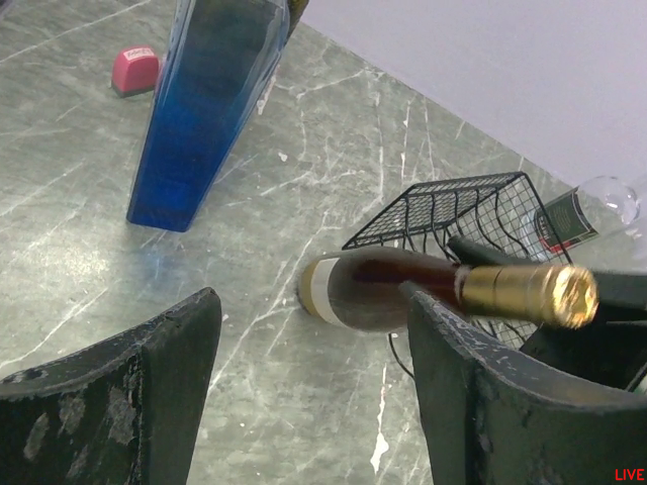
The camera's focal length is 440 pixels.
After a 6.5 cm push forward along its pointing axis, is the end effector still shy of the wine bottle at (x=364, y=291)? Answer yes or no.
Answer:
yes
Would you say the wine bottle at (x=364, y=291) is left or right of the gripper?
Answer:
right
